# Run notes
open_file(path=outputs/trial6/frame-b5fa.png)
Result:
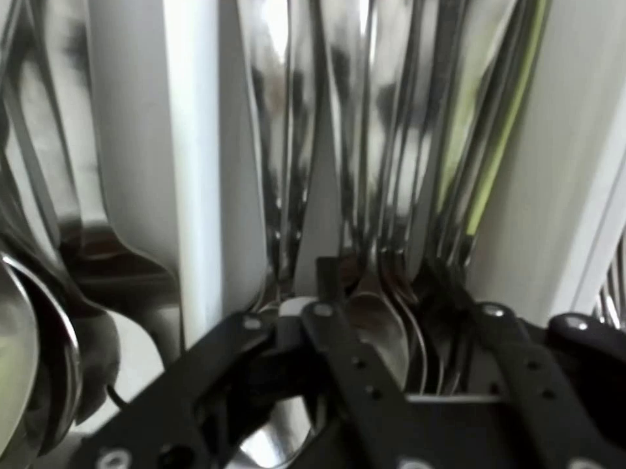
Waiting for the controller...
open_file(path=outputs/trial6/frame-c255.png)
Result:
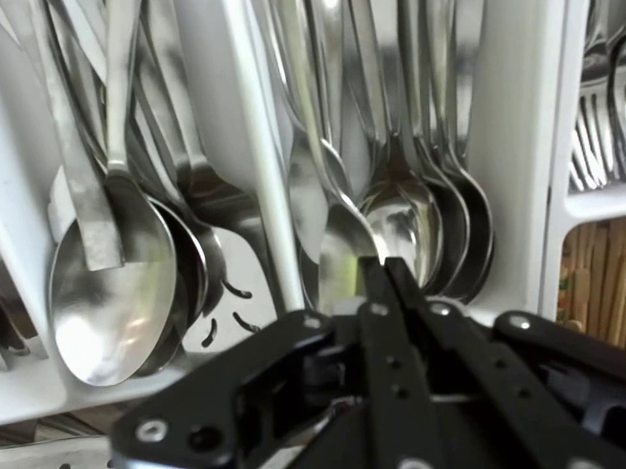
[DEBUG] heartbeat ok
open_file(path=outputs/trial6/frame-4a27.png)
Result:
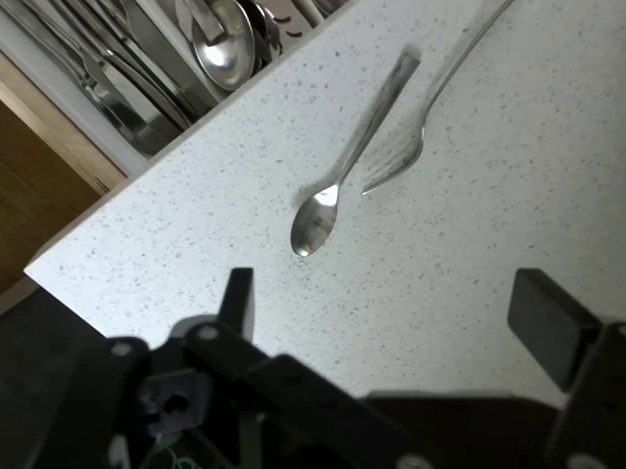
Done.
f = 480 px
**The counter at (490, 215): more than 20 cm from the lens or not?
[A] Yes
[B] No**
A

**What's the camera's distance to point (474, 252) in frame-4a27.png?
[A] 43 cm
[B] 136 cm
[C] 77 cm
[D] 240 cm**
A

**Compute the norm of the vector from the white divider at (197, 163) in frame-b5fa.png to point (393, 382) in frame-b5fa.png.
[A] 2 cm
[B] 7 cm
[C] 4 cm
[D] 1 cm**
B

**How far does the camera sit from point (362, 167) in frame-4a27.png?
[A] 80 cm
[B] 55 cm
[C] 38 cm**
C

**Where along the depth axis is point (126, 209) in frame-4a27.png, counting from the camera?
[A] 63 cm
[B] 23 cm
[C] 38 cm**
C

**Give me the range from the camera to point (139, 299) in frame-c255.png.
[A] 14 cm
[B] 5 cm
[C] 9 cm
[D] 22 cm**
D

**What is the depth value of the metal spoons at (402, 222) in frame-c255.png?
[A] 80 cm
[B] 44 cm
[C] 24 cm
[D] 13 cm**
C

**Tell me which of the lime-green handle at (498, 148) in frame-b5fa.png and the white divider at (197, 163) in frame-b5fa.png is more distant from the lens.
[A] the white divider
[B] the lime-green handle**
B

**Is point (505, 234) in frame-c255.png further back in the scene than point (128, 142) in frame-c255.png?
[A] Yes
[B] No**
A

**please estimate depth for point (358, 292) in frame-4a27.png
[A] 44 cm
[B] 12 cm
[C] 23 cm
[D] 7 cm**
A

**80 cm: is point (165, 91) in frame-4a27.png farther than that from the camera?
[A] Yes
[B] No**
B

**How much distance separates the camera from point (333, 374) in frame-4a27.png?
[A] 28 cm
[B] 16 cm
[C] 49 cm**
C

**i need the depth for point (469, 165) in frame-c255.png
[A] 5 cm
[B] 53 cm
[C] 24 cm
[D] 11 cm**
C

